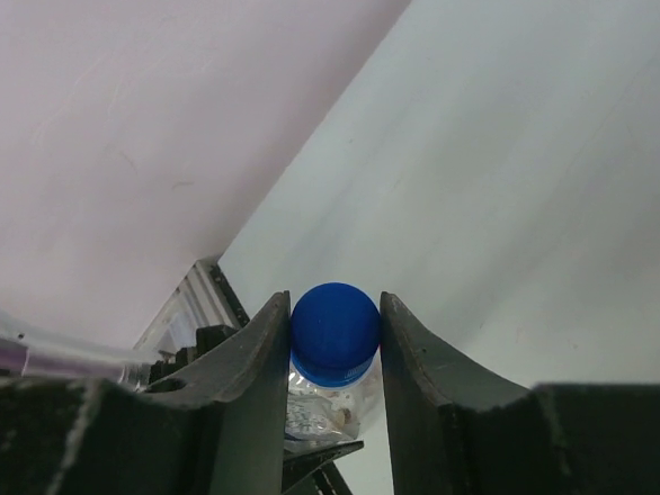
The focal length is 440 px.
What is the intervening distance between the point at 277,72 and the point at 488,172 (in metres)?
0.430

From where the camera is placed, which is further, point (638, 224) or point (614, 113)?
point (614, 113)

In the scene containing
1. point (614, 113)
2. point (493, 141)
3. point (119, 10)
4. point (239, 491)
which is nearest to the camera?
point (239, 491)

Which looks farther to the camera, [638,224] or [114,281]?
[114,281]

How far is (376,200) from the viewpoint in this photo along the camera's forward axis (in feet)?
2.076

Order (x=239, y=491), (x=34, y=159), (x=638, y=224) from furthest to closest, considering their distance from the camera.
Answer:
1. (x=34, y=159)
2. (x=638, y=224)
3. (x=239, y=491)

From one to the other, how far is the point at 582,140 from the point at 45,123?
0.711 m

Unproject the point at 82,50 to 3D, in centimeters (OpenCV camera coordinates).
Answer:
(-34.6, -27.7, 62.0)

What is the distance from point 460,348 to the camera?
0.471 metres

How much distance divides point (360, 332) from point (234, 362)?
0.193ft

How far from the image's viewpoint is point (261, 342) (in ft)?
0.326

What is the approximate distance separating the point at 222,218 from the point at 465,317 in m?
0.546

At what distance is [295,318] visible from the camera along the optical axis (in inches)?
5.47

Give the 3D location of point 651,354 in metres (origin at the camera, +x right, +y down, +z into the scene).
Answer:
(0.270, 0.090, 0.359)

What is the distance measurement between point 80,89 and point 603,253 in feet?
2.312

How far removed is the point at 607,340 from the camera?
38.4cm

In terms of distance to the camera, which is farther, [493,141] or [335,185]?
[335,185]

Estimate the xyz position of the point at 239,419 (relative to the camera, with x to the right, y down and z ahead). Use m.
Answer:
(-0.015, 0.028, 0.071)

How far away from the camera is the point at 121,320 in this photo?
87.5cm

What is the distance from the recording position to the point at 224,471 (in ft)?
0.212

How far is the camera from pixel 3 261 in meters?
0.711

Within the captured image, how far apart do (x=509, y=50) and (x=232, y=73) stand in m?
0.431

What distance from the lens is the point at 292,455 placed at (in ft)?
0.908
